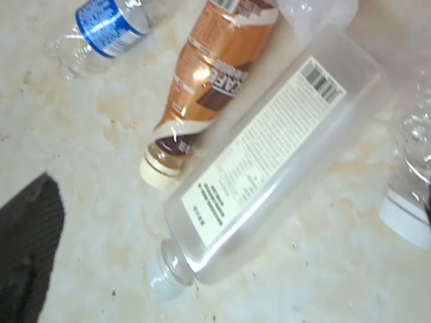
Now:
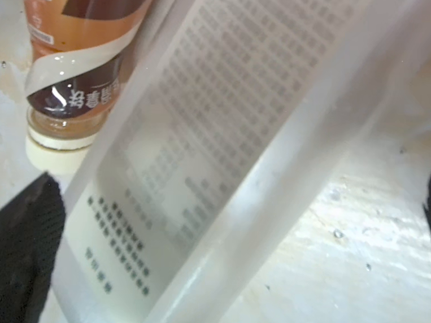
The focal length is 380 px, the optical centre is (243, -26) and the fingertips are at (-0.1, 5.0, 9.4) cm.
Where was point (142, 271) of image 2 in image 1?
[221, 214]
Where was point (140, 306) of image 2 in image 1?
[217, 231]
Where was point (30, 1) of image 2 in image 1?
[181, 92]
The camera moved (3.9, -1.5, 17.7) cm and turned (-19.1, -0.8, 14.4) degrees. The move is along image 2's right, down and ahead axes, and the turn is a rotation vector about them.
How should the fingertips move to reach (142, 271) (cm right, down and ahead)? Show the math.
In image 1: (221, 214)
Lens distortion: small
Corrected for the turn = (221, 214) rotated by (19.1, 0.8, -14.4) degrees = (267, 62)
Parallax in y = 62 - 271 = -209 px
Pixels from centre = 62 - (-26) = 88 px
Depth = (focal length × move down - pixels from centre × move ahead) / parallax = (380 × (-1.5) - 88 × 17.7) / (-209) = (-570 - 1557.6) / (-209) = -2127.6 / (-209) = 10.2 cm
Right of the camera ≈ -2.7 cm
Down from the camera ≈ 7.5 cm
Offset = (right, down, depth) - fingertips = (-2.7, 7.5, 10.2) - (-0.1, 5.0, 9.4) = (-2.6, 2.5, 0.8) cm
Between the fingers? no
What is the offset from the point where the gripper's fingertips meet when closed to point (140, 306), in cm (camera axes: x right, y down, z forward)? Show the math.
In image 1: (217, 231)
Lens distortion: small
Corrected for the turn = (217, 231) rotated by (19.1, 0.8, -14.4) degrees = (267, 75)
Parallax in y = 75 - 306 = -231 px
Pixels from centre = 75 - (-26) = 101 px
Depth = (focal length × move down - pixels from centre × move ahead) / parallax = (380 × (-1.5) - 101 × 17.7) / (-231) = (-570 - 1787.7) / (-231) = -2357.7 / (-231) = 10.2 cm
Right of the camera ≈ -2.7 cm
Down from the camera ≈ 8.4 cm
Offset = (right, down, depth) - fingertips = (-2.7, 8.4, 10.2) - (-0.1, 5.0, 9.4) = (-2.6, 3.4, 0.8) cm
Between the fingers? no
